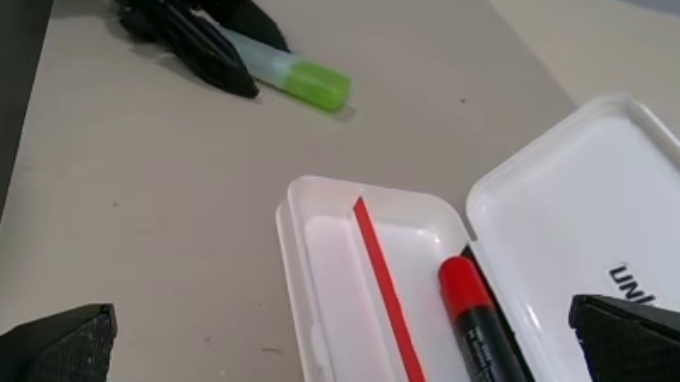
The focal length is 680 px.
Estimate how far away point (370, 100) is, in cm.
39.8
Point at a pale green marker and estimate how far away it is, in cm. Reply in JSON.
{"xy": [304, 79], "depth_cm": 37.2}
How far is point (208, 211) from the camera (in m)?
0.295
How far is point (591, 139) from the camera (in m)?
0.274
